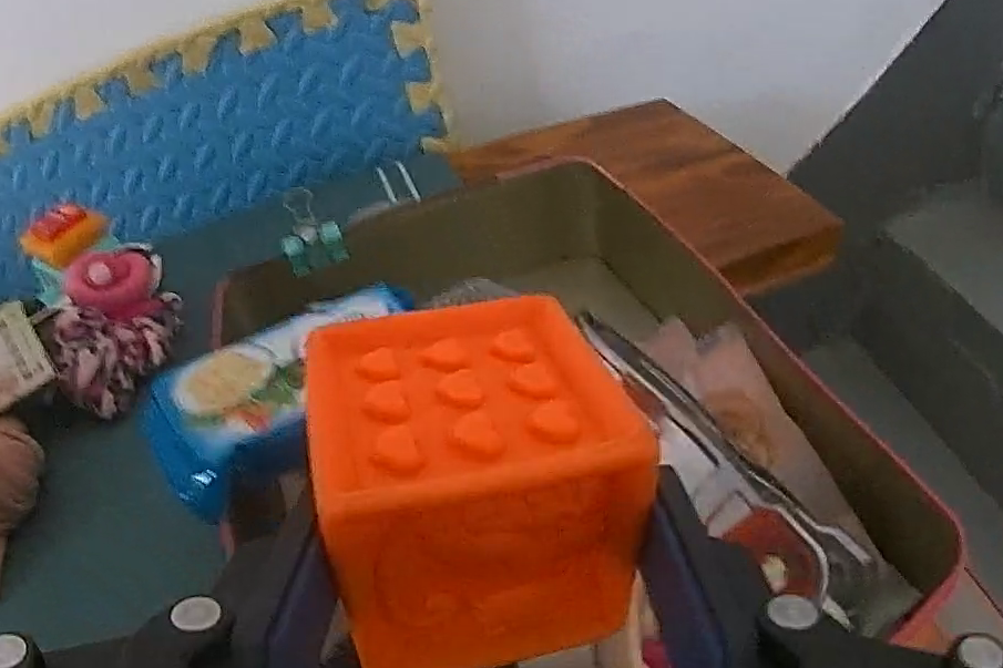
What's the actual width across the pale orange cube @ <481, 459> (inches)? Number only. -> 2.0
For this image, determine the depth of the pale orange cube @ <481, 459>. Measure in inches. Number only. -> 4.0
